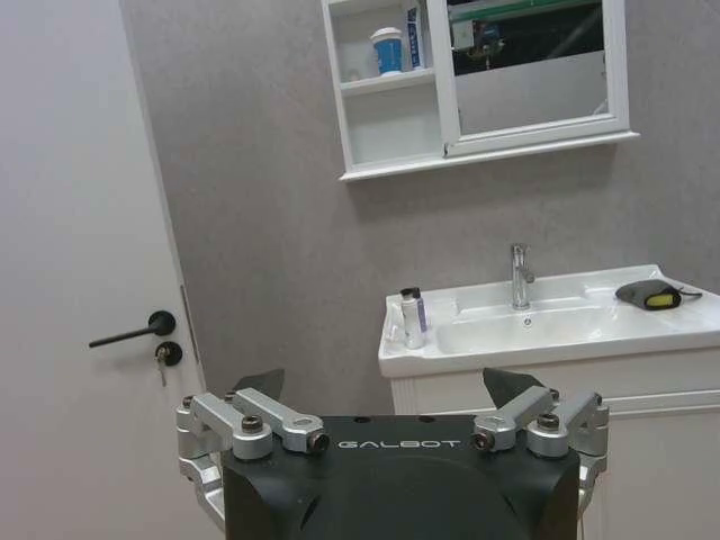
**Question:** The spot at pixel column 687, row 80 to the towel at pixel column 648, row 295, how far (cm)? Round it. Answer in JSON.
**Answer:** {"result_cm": 59}

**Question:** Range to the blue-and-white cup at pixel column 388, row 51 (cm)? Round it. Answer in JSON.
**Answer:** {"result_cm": 117}

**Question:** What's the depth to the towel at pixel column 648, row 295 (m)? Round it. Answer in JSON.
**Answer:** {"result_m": 1.08}

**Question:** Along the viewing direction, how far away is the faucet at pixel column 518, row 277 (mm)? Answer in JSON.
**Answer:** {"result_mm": 1240}

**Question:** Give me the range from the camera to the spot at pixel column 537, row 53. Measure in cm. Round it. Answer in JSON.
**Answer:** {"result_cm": 113}

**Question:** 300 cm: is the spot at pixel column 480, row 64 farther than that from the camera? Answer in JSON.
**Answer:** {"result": false}

